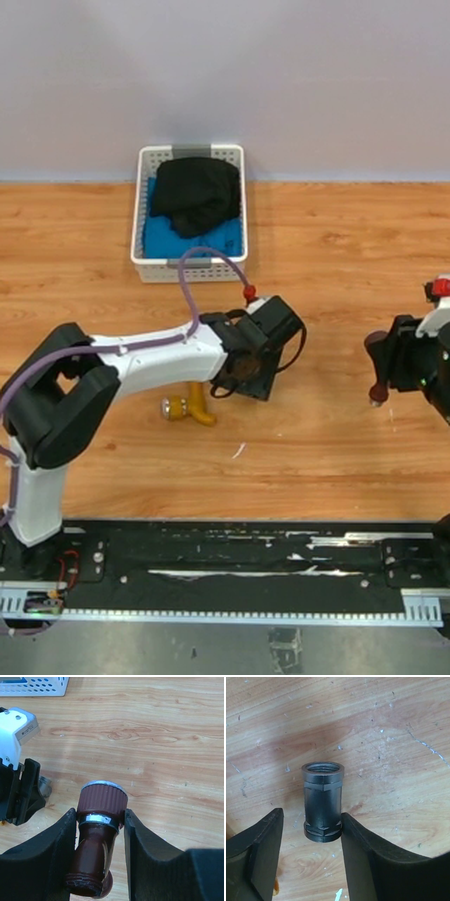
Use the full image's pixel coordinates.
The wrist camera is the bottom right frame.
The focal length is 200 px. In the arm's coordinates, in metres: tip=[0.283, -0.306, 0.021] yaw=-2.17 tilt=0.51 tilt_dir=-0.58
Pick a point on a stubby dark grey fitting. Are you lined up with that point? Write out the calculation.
Stubby dark grey fitting: at (323, 800)
Spot straight below the gripper: (311, 816)
Gap right in the picture ≈ 0.007 m
Gap up in the picture ≈ 0.023 m
Picture right, in the arm's axes = (cos(yaw), sin(yaw)) = (cos(-2.17), sin(-2.17)) = (-0.564, -0.826)
Picture up, in the arm's axes = (-sin(yaw), cos(yaw)) = (0.826, -0.564)
Move = gap right * picture right + gap up * picture up = 0.007 * (-0.564, -0.826) + 0.023 * (0.826, -0.564) = (0.015, -0.019) m
Target = tip + move = (0.283, -0.306) + (0.015, -0.019) = (0.298, -0.325) m
Length of the move = sqrt(0.015^2 + (-0.019)^2) = 0.024 m
Lined up (within 0.02 m)? 0.024 >= 0.02, so no
